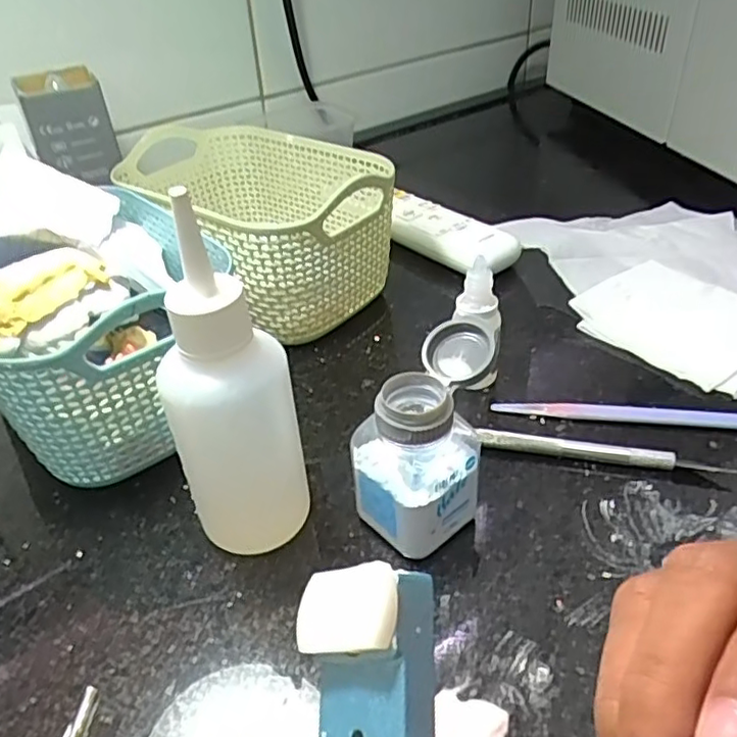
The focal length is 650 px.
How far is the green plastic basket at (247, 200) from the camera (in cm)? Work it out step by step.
Opposite edges: (111, 180), (395, 180)
Physical size ≈ 18.4 cm
Size in the image = 395 - 111 = 284 px
Depth = focal length · physical size / size in the image = 650 · 18.4 / 284 = 42.1 cm
